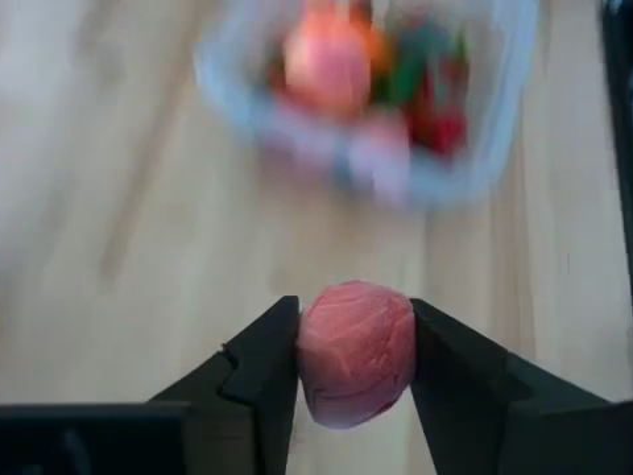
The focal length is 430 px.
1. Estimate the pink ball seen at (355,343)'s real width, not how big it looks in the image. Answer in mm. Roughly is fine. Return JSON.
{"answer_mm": 25}
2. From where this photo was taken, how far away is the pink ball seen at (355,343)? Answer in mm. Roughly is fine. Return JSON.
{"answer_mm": 85}
